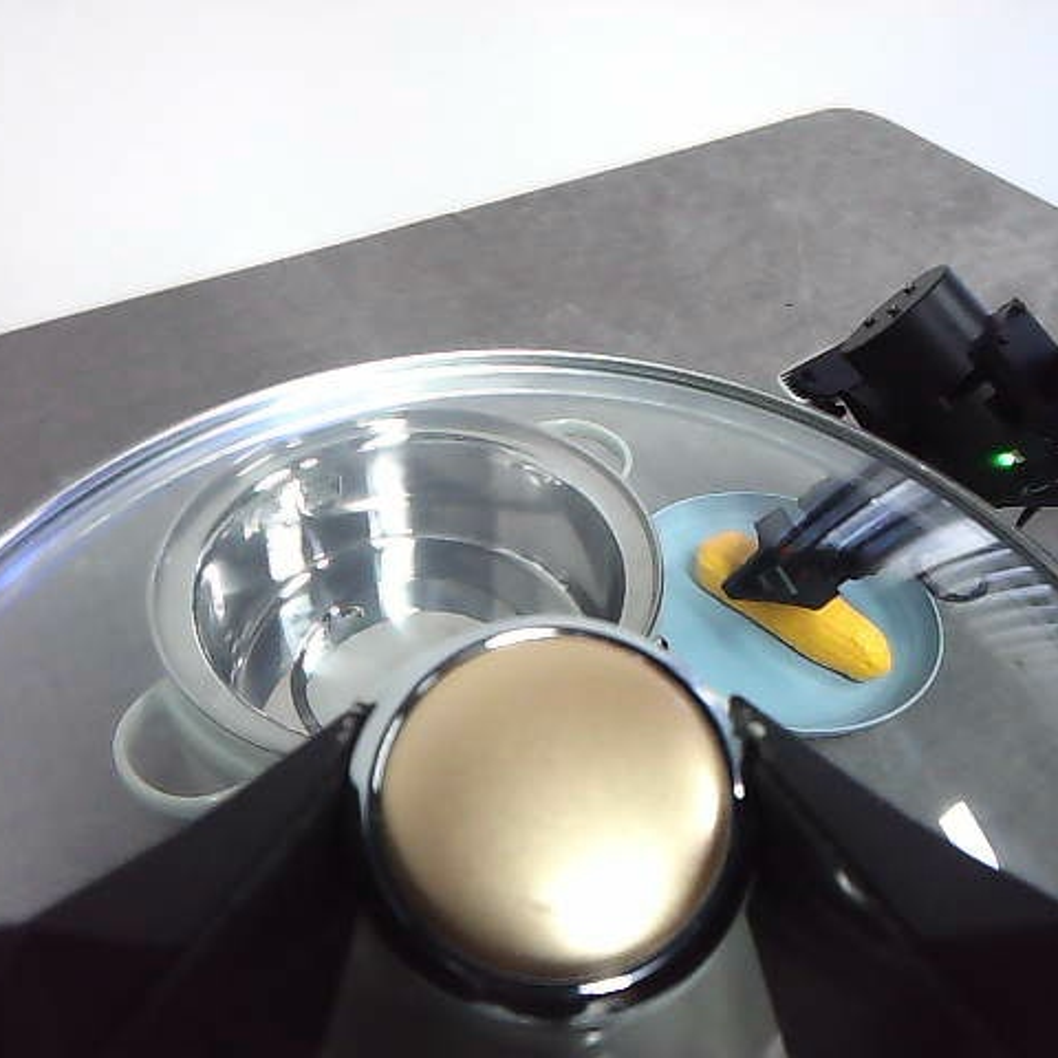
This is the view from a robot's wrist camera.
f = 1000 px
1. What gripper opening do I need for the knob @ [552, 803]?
3.9 centimeters or so.
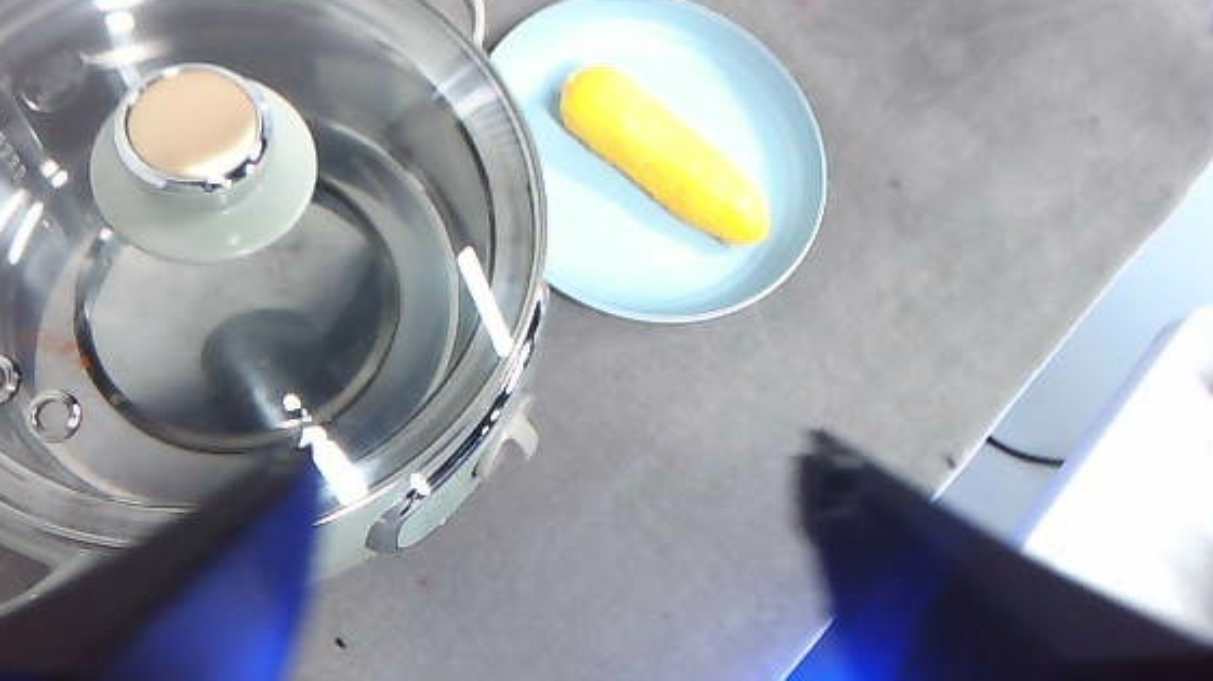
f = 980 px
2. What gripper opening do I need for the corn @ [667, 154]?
4.2 centimeters or so.
